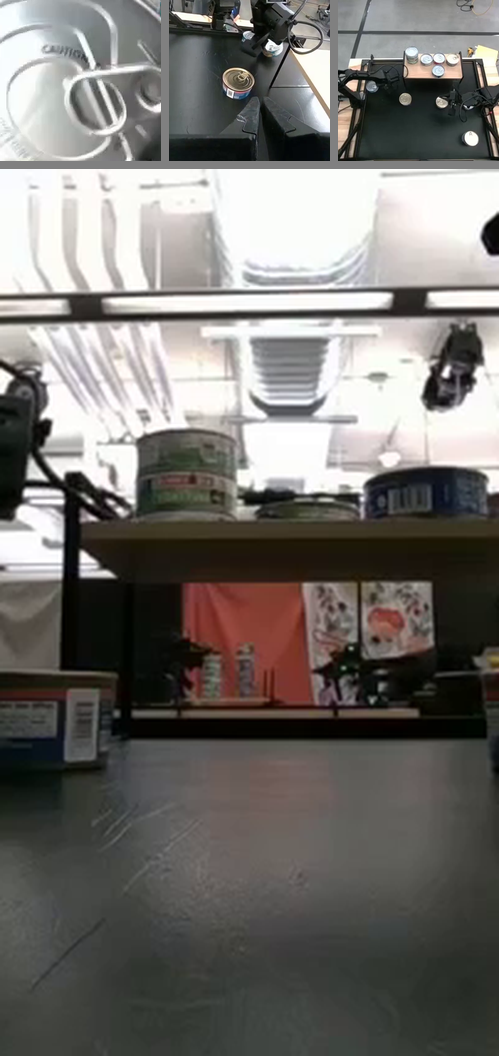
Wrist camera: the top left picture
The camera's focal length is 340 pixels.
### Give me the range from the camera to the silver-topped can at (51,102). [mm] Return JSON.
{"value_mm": 127}

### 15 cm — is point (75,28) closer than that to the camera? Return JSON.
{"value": true}

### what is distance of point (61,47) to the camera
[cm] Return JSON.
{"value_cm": 12.2}

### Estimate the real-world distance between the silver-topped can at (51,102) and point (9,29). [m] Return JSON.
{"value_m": 0.030}

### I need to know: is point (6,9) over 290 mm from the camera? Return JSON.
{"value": false}

